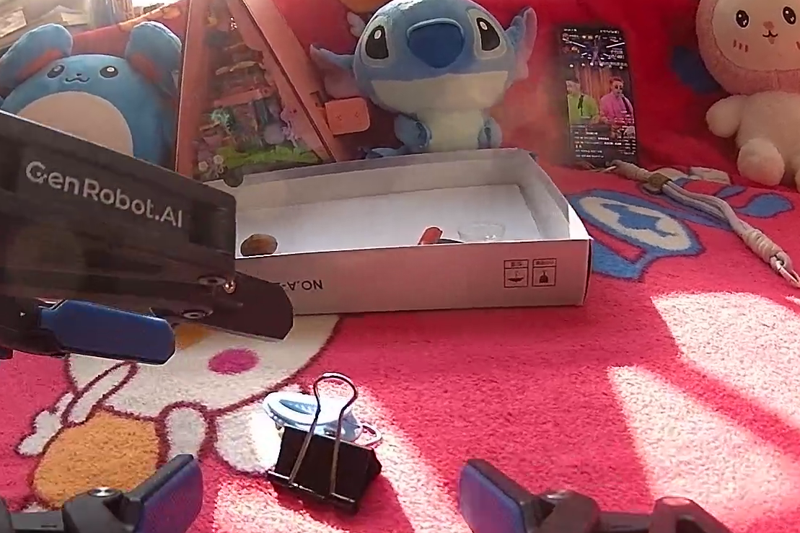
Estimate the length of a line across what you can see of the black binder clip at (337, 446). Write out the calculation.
Physical size ≈ 2.7 cm
Edges: (308, 429), (380, 473)
Size in the image = √((380 - 308)² + (473 - 429)²) = 84 px
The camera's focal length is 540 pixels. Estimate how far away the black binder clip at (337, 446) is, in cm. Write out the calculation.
Distance from the camera = focal length × physical size / size in the image = 540 × 2.7 / 84 = 17.4 cm
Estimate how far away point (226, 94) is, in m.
0.469
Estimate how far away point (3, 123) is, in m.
0.073
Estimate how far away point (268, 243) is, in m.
0.343
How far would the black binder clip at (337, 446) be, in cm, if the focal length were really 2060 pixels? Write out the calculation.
Distance from the camera = focal length × physical size / size in the image = 2060 × 2.7 / 84 = 66.2 cm
